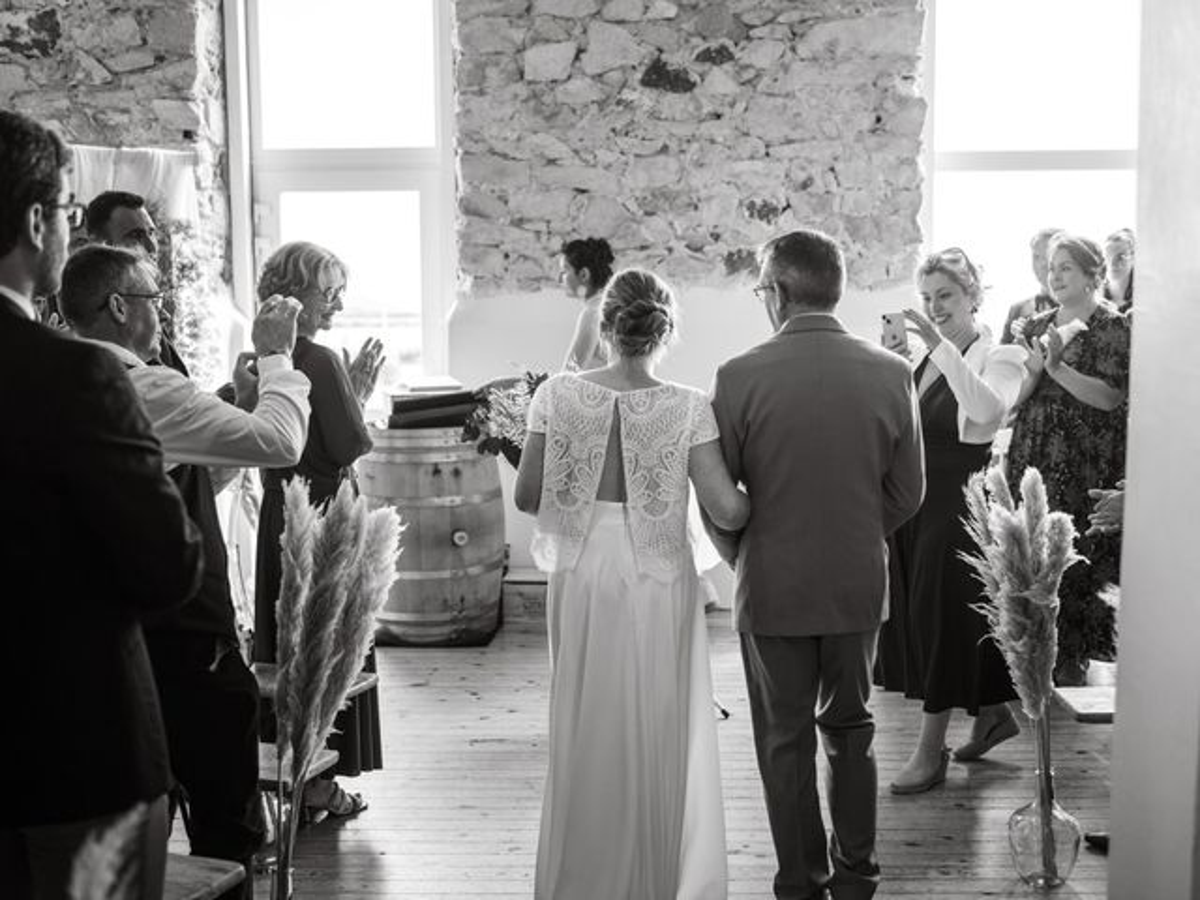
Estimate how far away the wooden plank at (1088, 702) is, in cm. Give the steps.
Opposite edges: (1054, 697), (1115, 697)
Actual size ≈ 13.8 cm
Size in pixels = 1115 - 1054 = 61 px
Focal length ≈ 1320 px
Depth = focal length × actual size / size in pixels = 1320 × 13.8 / 61 = 298.6 cm
